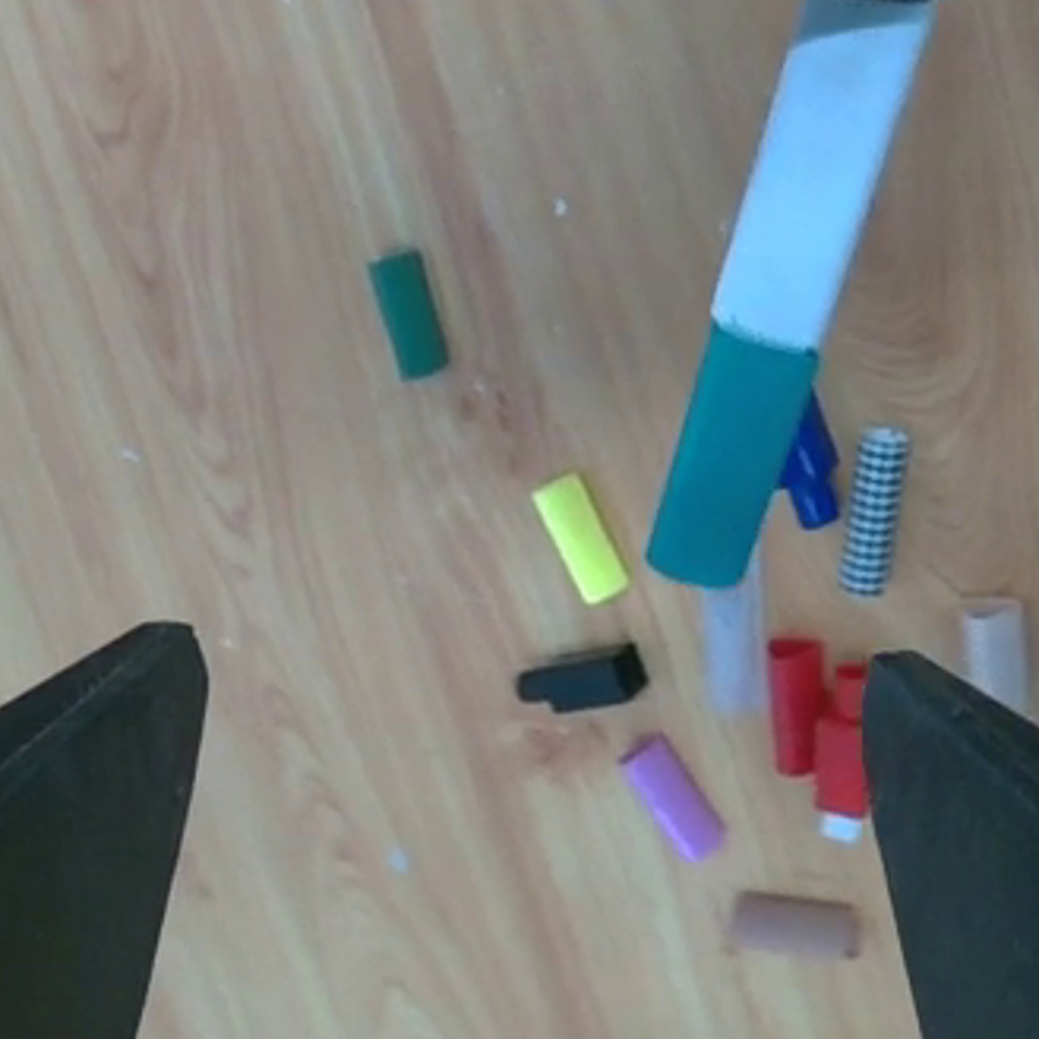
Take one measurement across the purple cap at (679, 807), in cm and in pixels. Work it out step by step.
True size ~ 3.2 cm
Endpoints: (637, 743), (708, 850)
Apparent size = sqrt((708 - 637)**2 + (850 - 743)**2) = 128 px
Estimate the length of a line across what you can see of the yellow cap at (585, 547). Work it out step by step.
True size ~ 3.1 cm
Endpoints: (554, 481), (610, 598)
Apparent size = sqrt((610 - 554)**2 + (598 - 481)**2) = 130 px
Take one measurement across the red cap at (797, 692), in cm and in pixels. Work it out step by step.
True size ~ 3.2 cm
Endpoints: (794, 638), (802, 774)
Apparent size = sqrt((802 - 794)**2 + (774 - 638)**2) = 136 px
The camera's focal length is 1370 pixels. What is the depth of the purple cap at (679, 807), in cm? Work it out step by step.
Distance from the camera = focal length * true size / apparent size = 1370 * 3.2 / 128 = 34.2 cm
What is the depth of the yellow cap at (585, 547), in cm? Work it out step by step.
Distance from the camera = focal length * true size / apparent size = 1370 * 3.1 / 130 = 32.7 cm
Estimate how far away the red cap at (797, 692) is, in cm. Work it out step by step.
Distance from the camera = focal length * true size / apparent size = 1370 * 3.2 / 136 = 32.2 cm
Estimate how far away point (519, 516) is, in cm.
34.2
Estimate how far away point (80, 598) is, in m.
0.449
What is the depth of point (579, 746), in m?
0.356
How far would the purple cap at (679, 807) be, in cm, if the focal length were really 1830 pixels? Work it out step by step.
Distance from the camera = focal length * true size / apparent size = 1830 * 3.2 / 128 = 45.8 cm
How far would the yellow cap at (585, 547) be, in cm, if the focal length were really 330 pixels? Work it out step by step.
Distance from the camera = focal length * true size / apparent size = 330 * 3.1 / 130 = 7.9 cm
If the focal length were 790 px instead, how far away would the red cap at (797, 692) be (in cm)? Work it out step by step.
Distance from the camera = focal length * true size / apparent size = 790 * 3.2 / 136 = 18.6 cm
